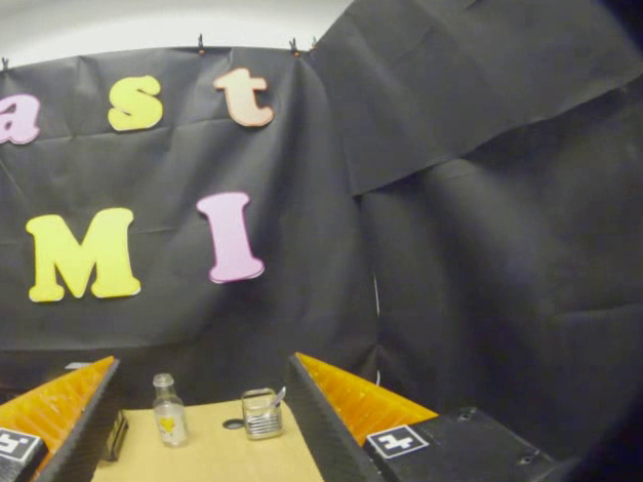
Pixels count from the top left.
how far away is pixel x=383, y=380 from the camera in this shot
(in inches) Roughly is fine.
39 in
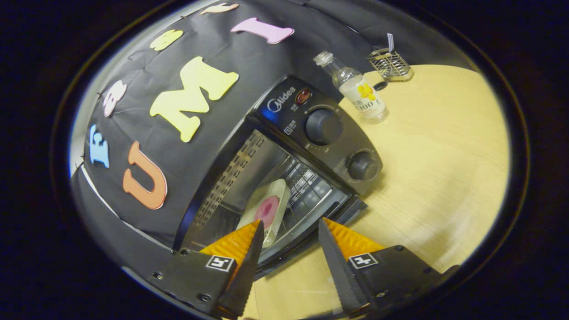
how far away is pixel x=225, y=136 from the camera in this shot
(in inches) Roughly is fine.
20 in
